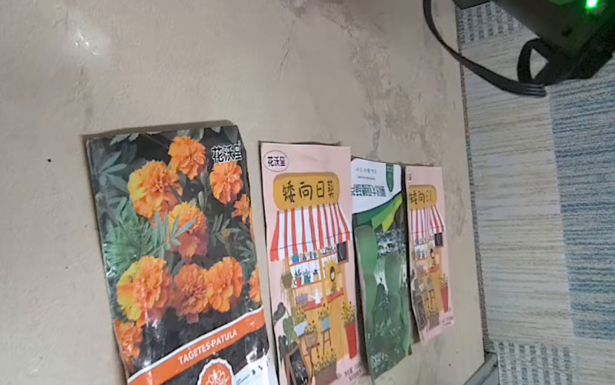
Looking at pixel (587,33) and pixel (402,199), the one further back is pixel (402,199).
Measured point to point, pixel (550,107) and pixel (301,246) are 548mm apart.
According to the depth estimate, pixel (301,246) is 342mm from the camera.
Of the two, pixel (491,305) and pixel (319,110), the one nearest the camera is pixel (319,110).
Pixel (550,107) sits 735mm from the camera.
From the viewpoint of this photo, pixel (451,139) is 668mm away.
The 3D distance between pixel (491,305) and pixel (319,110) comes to 525mm.
